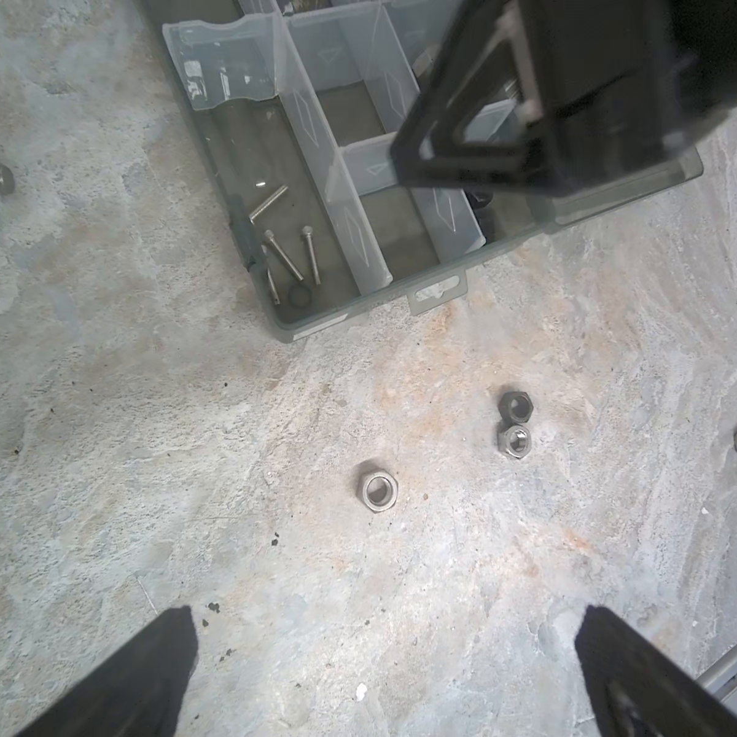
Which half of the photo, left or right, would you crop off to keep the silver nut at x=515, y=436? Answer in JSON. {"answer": "left"}
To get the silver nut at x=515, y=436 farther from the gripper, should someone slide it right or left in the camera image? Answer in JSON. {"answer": "right"}
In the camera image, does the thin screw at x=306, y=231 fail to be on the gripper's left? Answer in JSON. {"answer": "no"}
